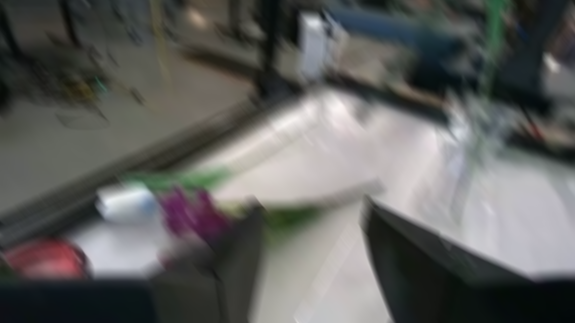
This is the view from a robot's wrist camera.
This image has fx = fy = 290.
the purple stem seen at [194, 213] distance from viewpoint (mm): 239
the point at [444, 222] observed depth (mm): 363
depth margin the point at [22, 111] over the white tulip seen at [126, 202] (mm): 1690
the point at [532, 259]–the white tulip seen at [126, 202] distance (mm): 446
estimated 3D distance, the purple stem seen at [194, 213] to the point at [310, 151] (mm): 251
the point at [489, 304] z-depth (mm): 49
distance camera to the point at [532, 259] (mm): 332
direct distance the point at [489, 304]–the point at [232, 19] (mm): 4643
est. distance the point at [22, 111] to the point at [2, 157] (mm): 556
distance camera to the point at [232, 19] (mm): 4110
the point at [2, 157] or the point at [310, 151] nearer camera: point at [310, 151]
